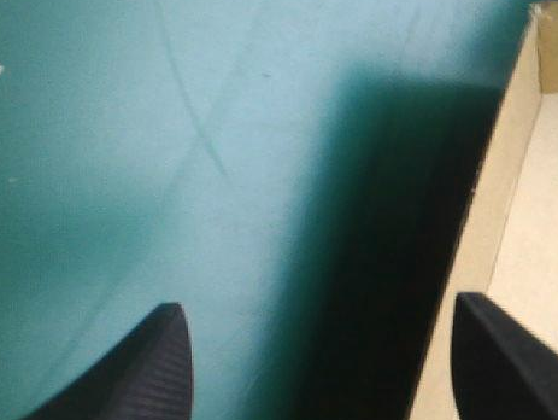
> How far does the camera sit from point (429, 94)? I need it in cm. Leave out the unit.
27.8
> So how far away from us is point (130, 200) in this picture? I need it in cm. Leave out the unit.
22.3
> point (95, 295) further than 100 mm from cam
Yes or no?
yes
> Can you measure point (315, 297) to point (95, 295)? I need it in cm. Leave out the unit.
9.0
